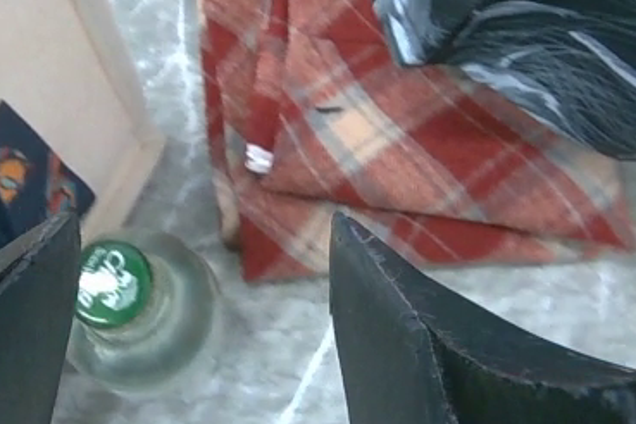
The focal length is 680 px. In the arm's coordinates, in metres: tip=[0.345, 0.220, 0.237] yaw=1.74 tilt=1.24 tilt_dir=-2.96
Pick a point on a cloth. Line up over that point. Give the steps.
Cloth: pixel (459, 178)
Spot straight below the gripper: (238, 335)
Error right in the picture ≈ 0.115 m
Error up in the picture ≈ 0.075 m
Picture right, in the arm's axes = (cos(yaw), sin(yaw)) = (cos(1.74), sin(1.74)) = (-0.168, 0.986)
Picture up, in the arm's axes = (-sin(yaw), cos(yaw)) = (-0.986, -0.168)
Move = error right * picture right + error up * picture up = 0.115 * (-0.168, 0.986) + 0.075 * (-0.986, -0.168) = (-0.093, 0.101) m
Goal = tip + move = (0.345, 0.220) + (-0.093, 0.101) = (0.252, 0.321) m
Length of the move = sqrt((-0.093)^2 + 0.101^2) = 0.137 m
Lined up before moving (within 0.02 m)? 0.137 >= 0.02, so no
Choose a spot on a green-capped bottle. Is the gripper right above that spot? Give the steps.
Green-capped bottle: pixel (145, 331)
Spot straight below the gripper: (238, 335)
Error right in the picture ≈ -0.024 m
Error up in the picture ≈ -0.014 m
Picture right, in the arm's axes = (cos(yaw), sin(yaw)) = (cos(1.74), sin(1.74)) = (-0.168, 0.986)
Picture up, in the arm's axes = (-sin(yaw), cos(yaw)) = (-0.986, -0.168)
Move = error right * picture right + error up * picture up = -0.024 * (-0.168, 0.986) + (-0.014) * (-0.986, -0.168) = (0.018, -0.021) m
Goal = tip + move = (0.345, 0.220) + (0.018, -0.021) = (0.363, 0.199) m
Length of the move = sqrt(0.018^2 + (-0.021)^2) = 0.028 m
Lined up (within 0.02 m)? 0.028 >= 0.02, so no
